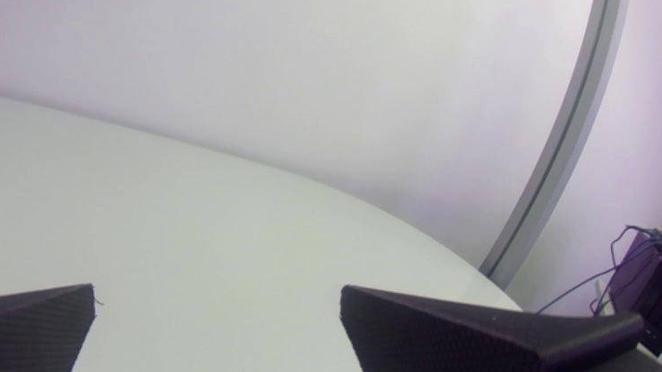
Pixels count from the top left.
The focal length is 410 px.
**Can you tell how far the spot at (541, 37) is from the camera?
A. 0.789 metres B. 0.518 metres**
A

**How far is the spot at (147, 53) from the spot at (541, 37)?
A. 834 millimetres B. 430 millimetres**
A

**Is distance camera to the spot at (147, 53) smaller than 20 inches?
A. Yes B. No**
B

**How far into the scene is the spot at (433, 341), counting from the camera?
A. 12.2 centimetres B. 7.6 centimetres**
B

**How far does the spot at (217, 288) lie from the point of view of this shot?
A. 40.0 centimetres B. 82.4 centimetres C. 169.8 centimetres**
A

